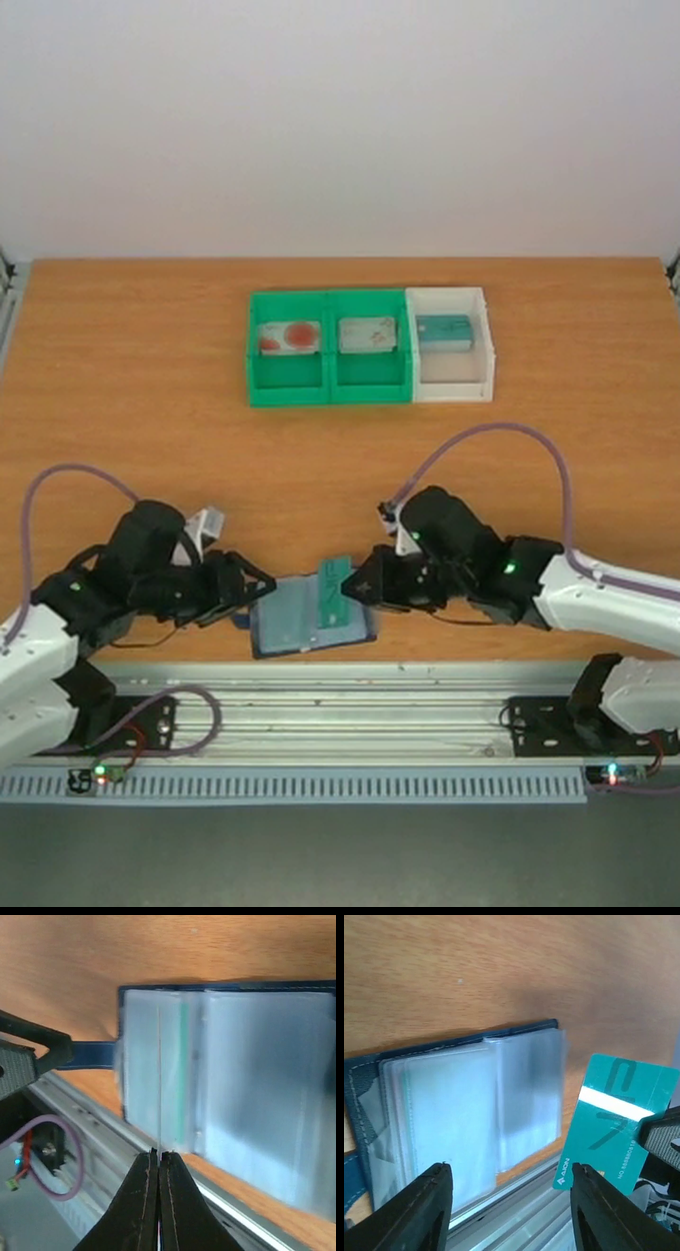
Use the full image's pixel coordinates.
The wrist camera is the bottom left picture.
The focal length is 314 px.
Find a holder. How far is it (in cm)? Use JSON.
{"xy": [254, 1100], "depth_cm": 14.6}
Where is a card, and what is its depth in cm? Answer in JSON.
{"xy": [160, 1100], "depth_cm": 19.3}
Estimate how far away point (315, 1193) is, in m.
0.128
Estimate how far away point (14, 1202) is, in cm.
49.8
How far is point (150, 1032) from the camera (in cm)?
19.2
